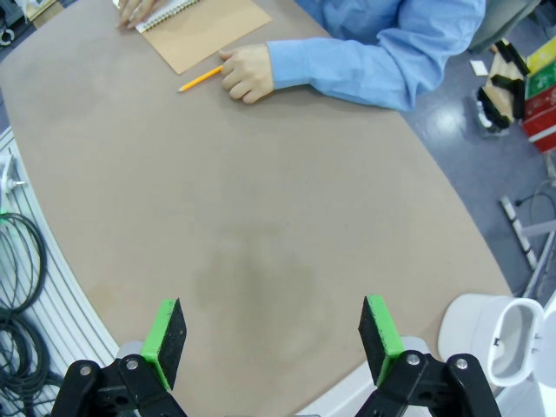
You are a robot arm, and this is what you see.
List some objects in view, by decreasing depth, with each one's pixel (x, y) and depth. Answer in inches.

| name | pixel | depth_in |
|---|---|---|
| brown paper folder | [197, 32] | 19.3 |
| white plastic container | [512, 339] | 16.0 |
| white plastic container | [347, 397] | 14.5 |

